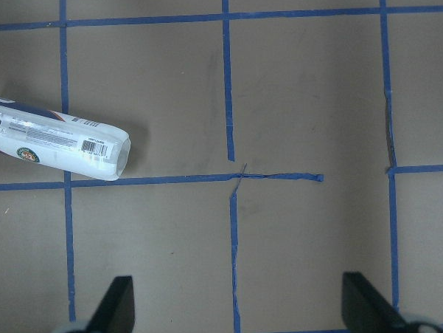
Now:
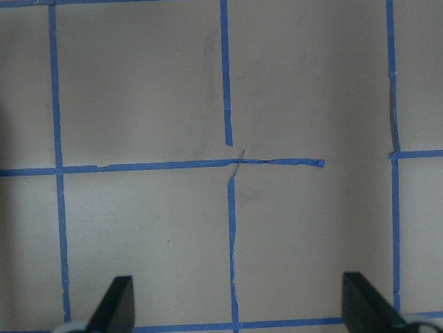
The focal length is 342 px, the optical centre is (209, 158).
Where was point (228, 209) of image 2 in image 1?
[230, 222]
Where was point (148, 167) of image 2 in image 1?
[153, 181]
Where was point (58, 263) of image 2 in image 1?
[65, 274]
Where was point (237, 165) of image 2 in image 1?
[239, 179]
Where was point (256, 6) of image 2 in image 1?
[257, 28]
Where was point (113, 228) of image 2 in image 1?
[119, 240]
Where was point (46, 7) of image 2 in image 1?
[57, 29]
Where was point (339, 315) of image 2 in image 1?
[342, 325]
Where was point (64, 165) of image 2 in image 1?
[72, 179]
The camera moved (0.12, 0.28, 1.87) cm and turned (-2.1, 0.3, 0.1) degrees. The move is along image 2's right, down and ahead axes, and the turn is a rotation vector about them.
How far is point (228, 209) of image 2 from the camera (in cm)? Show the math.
Same point in image 1: (230, 222)
Lens distortion: small
With the camera's turn undone = (230, 222) rotated by (2.1, -0.3, -0.1) degrees = (228, 209)
Shift in x = 228 − 228 = 0 px, too small to triangulate
Estimated depth ≈ 49.6 cm
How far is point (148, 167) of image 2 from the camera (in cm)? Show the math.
Same point in image 1: (153, 181)
Lens distortion: small
With the camera's turn undone = (153, 181) rotated by (2.1, -0.3, -0.1) degrees = (151, 169)
Shift in x = 151 − 148 = 3 px, too small to triangulate
Estimated depth ≈ 49.2 cm
